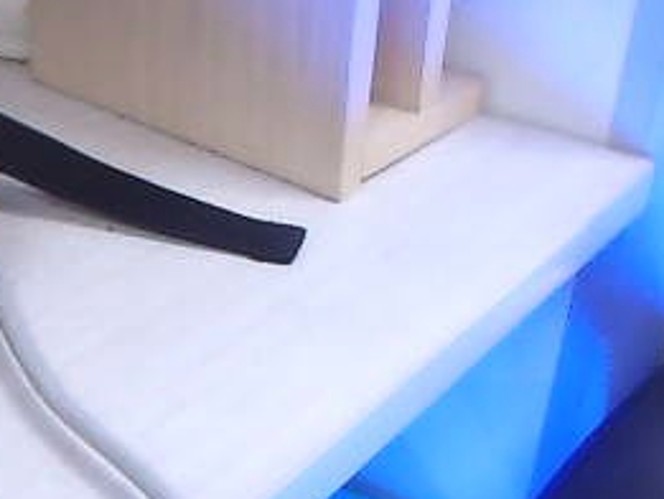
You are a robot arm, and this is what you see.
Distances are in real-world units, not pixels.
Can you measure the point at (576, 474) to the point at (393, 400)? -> 14.6 centimeters
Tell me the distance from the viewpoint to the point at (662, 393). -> 56.3 centimeters
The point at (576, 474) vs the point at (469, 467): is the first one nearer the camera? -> yep
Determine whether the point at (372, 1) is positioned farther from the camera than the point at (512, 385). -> nope
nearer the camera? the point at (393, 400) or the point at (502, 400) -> the point at (393, 400)
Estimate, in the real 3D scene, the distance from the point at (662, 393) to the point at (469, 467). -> 15.7 centimeters
